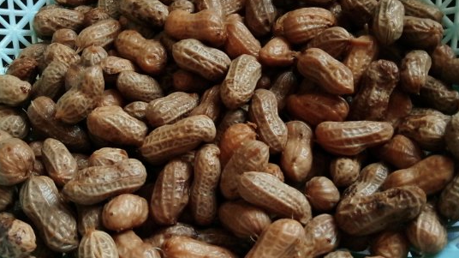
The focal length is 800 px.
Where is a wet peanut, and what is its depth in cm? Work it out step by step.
Position in the image: (379, 210)
Edge pixels: (336, 220), (426, 198)
Span in the image = √((426 - 336)² + (220 - 198)²) = 93 px
Actual span ≈ 3.7 cm
Depth = focal length × actual span / span in the image = 800 × 3.7 / 93 = 31.8 cm
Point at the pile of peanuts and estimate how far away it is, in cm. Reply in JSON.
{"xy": [232, 143], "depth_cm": 34.7}
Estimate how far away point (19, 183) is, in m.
0.347
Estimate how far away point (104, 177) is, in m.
0.333
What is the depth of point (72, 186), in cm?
33.2
